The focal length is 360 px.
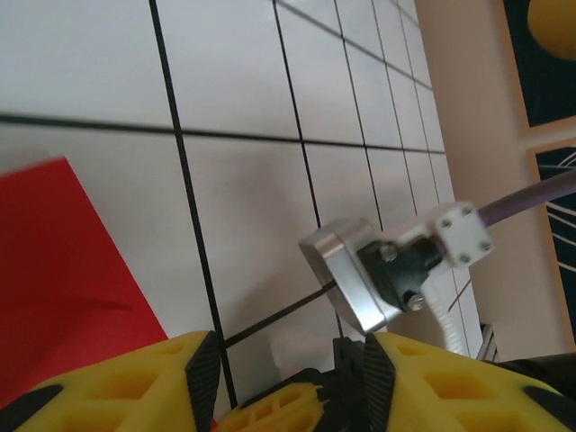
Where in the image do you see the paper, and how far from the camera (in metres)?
(54, 278), 0.114 metres

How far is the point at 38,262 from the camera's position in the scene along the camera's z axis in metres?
0.111

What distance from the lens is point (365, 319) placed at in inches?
5.05

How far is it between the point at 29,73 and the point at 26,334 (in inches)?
3.35

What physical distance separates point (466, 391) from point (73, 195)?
12.8 centimetres

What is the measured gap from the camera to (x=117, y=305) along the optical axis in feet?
0.418

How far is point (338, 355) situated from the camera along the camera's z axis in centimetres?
18.2

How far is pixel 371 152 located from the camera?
329mm

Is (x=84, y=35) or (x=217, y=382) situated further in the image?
(x=84, y=35)

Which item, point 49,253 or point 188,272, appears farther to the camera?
point 188,272

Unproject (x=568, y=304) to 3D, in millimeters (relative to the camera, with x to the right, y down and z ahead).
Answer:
(436, 134, 545)

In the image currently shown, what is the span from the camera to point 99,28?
0.140m

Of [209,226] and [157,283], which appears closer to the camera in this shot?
[157,283]

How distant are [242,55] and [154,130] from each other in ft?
0.276

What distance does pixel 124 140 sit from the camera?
0.142 meters

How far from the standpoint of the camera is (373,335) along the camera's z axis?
0.088 m

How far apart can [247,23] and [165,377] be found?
0.209m

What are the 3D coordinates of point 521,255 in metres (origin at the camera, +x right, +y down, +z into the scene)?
(0.380, 0.060, 0.570)
